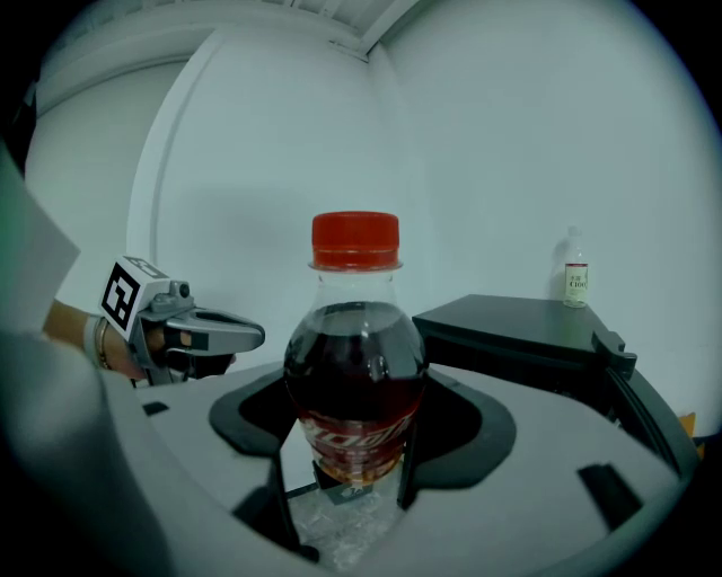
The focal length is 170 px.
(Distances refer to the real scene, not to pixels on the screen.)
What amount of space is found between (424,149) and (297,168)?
1.876 feet

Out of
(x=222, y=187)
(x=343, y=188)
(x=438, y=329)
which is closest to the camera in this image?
(x=438, y=329)

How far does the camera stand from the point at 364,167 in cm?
69.4

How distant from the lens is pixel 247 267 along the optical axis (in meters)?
0.468

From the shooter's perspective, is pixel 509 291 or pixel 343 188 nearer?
pixel 509 291

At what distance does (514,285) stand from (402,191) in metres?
0.605

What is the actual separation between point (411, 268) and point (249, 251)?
62.2cm

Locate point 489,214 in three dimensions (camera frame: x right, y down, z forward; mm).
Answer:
(444, -242, 489)

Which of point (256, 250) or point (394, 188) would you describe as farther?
point (394, 188)

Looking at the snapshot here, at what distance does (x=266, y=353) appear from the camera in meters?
0.496

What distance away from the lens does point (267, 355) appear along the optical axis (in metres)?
0.498

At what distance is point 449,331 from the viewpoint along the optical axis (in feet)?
0.995

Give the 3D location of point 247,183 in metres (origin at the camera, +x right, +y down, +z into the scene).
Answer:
(-0.372, -0.331, 0.449)

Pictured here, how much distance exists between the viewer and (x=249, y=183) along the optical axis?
45.3 centimetres

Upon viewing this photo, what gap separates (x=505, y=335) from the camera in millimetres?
221

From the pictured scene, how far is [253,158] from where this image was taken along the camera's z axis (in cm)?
44.8

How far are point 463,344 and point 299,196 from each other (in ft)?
2.120
